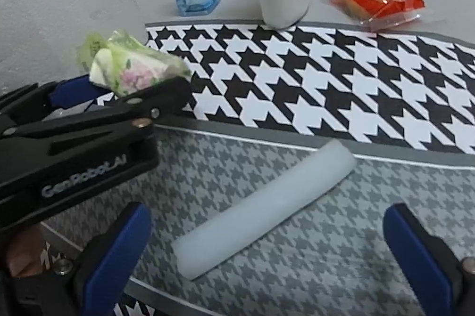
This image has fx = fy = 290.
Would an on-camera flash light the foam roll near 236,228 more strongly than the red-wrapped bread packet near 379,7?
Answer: Yes.
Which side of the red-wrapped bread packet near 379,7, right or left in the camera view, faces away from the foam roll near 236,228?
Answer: Right.
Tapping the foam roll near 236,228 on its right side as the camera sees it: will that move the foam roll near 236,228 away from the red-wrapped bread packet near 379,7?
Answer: Yes.
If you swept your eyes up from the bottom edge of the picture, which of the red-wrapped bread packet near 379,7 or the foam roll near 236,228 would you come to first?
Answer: The foam roll.
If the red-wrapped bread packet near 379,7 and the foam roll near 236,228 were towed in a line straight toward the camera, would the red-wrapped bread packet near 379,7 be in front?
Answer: No.
